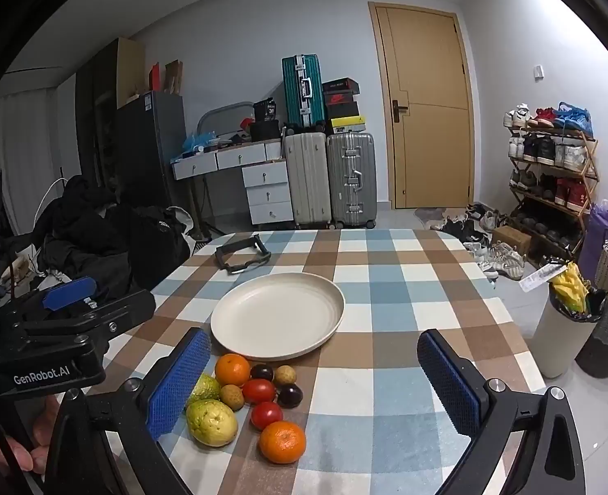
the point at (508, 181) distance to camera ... 160.3 centimeters
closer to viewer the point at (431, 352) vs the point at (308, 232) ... The point at (431, 352)
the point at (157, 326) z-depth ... 37.0 centimeters
